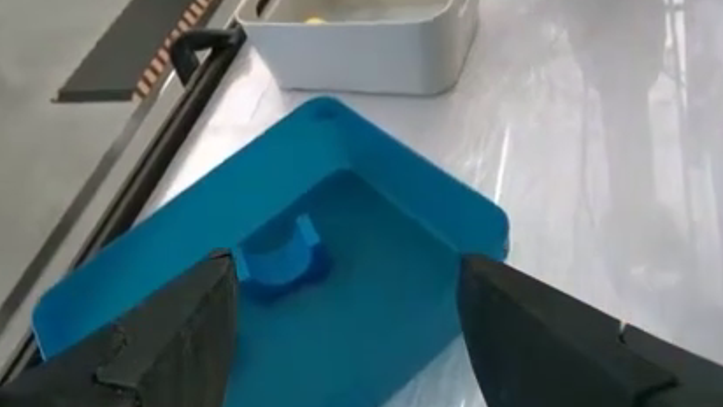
Out of point <722, 23> and point <267, 279>, closest to the camera is point <267, 279>.
Depth comparison of point <223, 379> and point <85, 285>: the farther is point <85, 285>.
Judging by eye, point <650, 7> is 49 cm from the camera.
The estimated depth of point <371, 392> from the camera is 33 cm.
Relative to the camera, point <632, 7> sits at a depth of 50 cm.
Measured in 3D, the distance from point <371, 392> to point <650, 7> is 39 cm.
